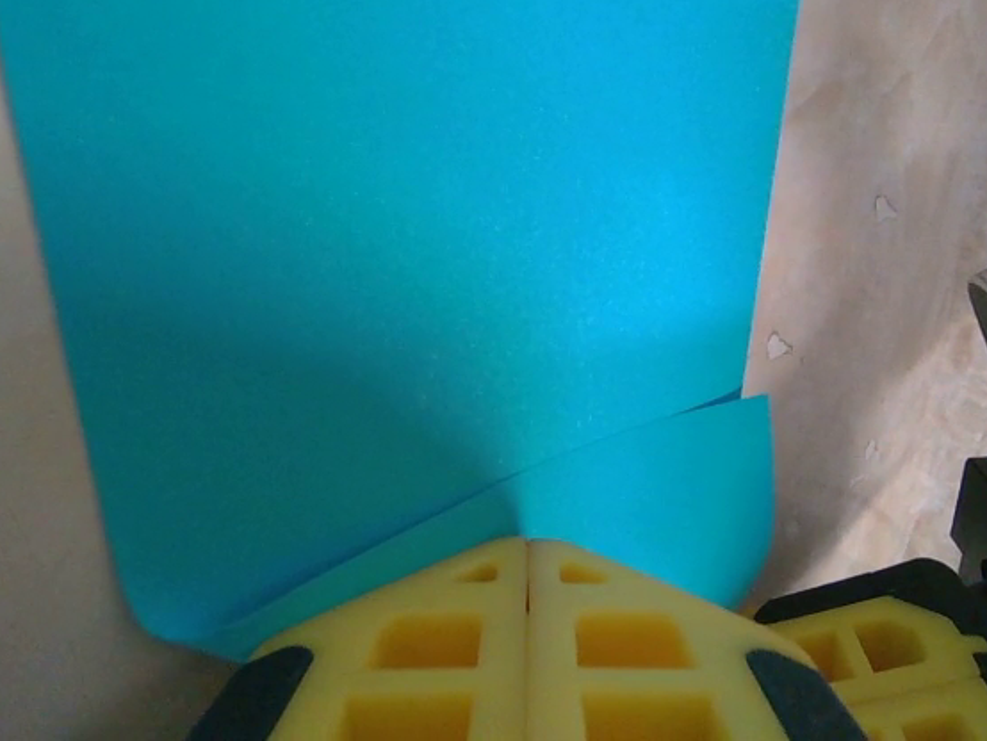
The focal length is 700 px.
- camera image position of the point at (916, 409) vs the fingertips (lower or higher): Higher.
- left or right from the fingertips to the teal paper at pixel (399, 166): Left.
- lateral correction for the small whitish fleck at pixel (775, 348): Right: 4.9 cm.
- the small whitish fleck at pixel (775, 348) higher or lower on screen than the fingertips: Higher.
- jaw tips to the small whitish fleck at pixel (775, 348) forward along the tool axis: 5.3 cm.
